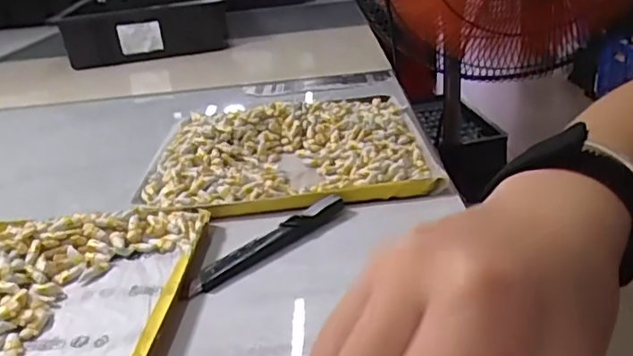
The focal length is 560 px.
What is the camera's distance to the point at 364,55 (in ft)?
3.993

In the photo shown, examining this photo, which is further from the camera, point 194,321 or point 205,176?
point 205,176

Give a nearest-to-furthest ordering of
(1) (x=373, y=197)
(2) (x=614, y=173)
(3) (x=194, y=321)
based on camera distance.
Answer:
1. (2) (x=614, y=173)
2. (3) (x=194, y=321)
3. (1) (x=373, y=197)

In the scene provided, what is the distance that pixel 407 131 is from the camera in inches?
19.89

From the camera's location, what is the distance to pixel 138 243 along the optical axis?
1.240 ft

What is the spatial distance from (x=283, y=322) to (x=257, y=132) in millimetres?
259

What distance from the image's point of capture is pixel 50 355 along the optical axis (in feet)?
0.954

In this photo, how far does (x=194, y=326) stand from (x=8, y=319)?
0.101 metres

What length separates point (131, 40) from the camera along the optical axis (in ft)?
3.099

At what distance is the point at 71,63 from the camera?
3.159 feet

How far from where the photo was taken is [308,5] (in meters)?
1.381

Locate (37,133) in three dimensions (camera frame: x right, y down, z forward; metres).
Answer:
(-0.410, -0.065, 0.827)

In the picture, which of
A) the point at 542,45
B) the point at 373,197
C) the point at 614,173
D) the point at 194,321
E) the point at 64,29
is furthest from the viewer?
the point at 64,29

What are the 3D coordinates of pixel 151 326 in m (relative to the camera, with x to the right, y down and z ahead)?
(-0.088, 0.079, 0.300)

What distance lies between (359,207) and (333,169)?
69 millimetres

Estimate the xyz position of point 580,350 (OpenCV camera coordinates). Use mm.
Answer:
(75, 49, 160)

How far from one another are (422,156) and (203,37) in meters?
0.642

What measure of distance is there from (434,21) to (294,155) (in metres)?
0.569

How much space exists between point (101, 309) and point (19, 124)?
0.600 m

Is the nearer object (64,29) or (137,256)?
(137,256)

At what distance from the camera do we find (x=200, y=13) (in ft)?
3.130

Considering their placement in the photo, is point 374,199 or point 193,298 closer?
point 193,298

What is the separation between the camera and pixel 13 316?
30.8cm
